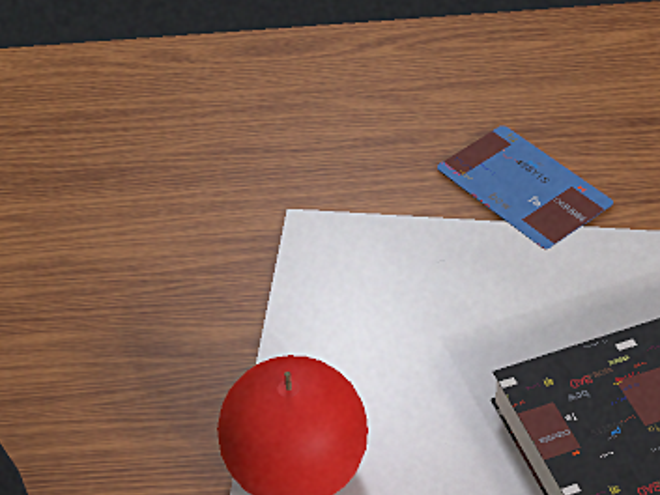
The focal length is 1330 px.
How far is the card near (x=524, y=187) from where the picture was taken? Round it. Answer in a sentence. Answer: I'd estimate 0.74 m.
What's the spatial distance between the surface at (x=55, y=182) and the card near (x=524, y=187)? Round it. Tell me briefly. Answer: Just about 0.27 m.
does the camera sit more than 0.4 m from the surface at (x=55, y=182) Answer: Yep.
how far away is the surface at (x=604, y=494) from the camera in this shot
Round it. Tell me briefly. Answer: About 0.58 m from the camera.
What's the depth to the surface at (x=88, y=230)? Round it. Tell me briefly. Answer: Estimated at 0.73 m.
